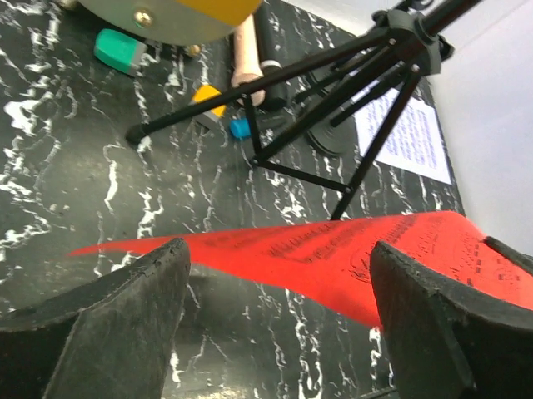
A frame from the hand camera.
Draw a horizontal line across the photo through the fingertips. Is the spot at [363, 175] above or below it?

Above

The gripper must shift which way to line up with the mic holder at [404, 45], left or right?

Right

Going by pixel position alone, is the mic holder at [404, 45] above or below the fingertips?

Above

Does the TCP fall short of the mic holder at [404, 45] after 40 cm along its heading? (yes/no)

No

